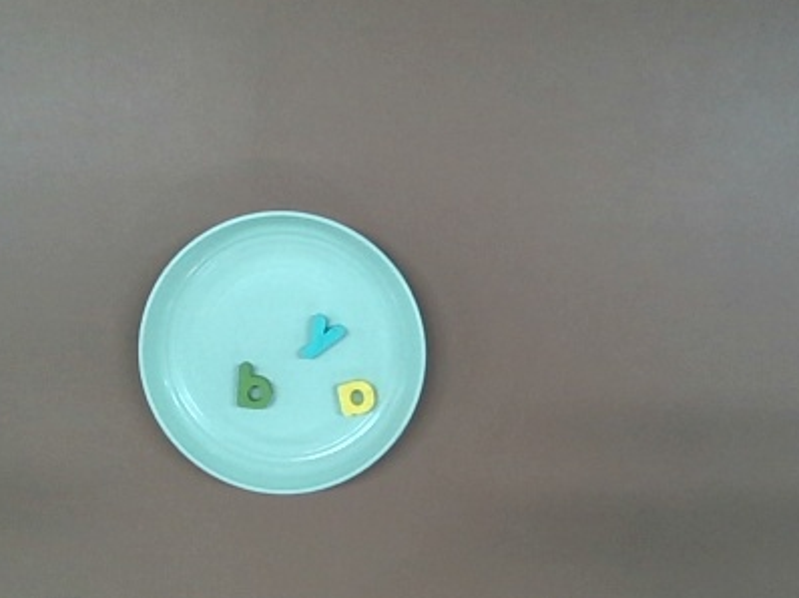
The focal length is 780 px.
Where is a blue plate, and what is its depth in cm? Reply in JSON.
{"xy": [280, 328], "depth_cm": 55.4}
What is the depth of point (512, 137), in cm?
53.8
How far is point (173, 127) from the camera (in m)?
0.539
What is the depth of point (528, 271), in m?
0.552
